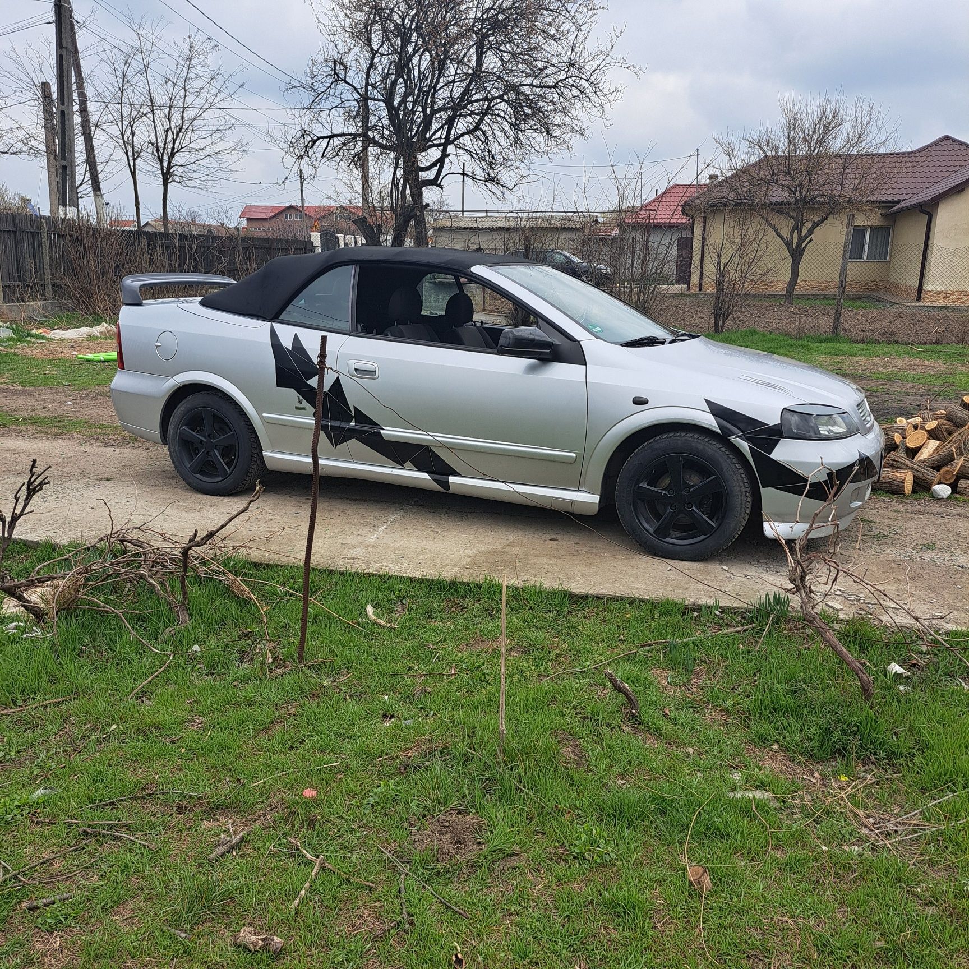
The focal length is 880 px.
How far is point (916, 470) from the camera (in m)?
6.219
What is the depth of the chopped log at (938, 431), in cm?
681.6
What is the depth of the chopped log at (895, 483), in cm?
615.2
